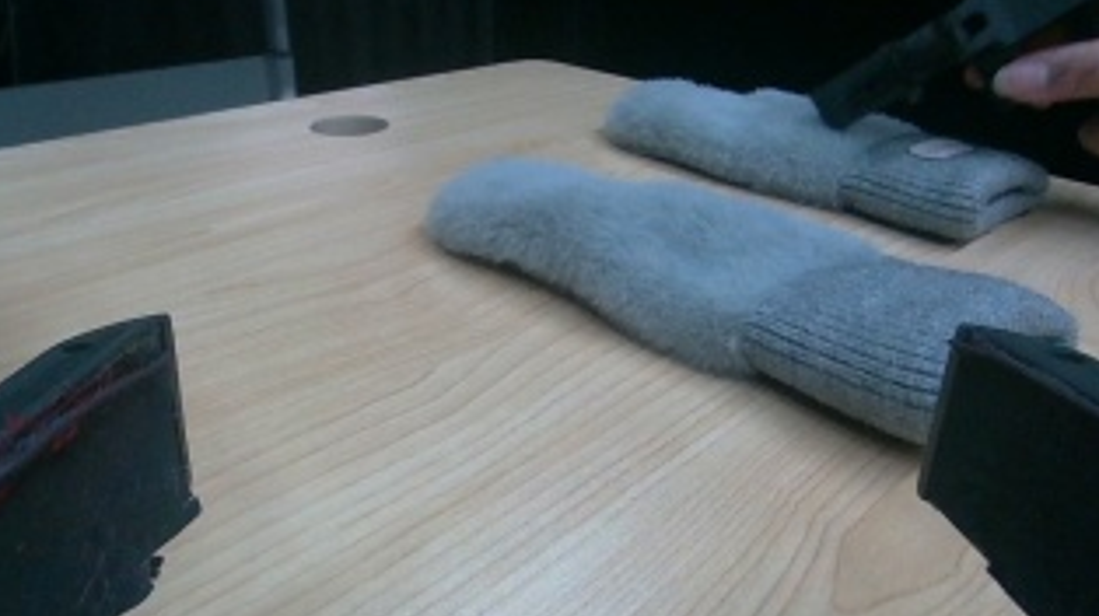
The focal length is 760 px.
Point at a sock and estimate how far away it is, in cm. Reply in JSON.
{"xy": [939, 187], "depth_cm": 32.4}
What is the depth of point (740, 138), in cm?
38.8
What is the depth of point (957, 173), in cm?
32.5
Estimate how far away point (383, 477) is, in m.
0.20
